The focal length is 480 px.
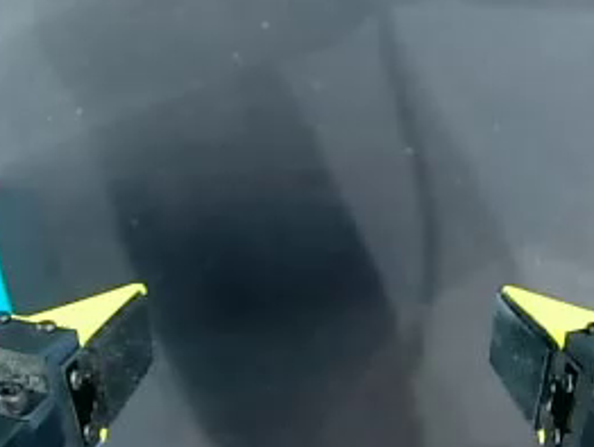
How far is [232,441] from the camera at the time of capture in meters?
0.304

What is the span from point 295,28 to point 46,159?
218 mm

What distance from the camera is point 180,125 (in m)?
0.332

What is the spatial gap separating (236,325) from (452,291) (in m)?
0.150

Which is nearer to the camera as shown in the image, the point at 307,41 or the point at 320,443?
the point at 320,443

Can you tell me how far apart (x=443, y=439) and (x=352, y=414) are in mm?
70

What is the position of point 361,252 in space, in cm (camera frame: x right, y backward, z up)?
(4.4, -32.8, -2.1)

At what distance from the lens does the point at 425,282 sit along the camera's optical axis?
1.076 ft

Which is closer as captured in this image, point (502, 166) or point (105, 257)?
point (105, 257)

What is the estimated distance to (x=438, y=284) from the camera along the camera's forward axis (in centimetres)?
32.8

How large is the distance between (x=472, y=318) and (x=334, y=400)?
112 mm

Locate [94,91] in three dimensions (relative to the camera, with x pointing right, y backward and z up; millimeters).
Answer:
(-155, -331, 93)

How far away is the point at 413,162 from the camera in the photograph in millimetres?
340

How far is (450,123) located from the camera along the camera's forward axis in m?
0.346

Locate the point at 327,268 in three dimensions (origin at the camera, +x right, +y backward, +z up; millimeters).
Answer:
(20, -325, -31)

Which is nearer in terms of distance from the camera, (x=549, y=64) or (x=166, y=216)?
(x=166, y=216)

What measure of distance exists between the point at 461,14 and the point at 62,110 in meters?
0.336

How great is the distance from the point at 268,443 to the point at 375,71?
28.2cm

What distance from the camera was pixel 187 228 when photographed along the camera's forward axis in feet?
1.060

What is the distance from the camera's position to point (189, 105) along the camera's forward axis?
335 millimetres

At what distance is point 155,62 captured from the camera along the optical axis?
33.8cm
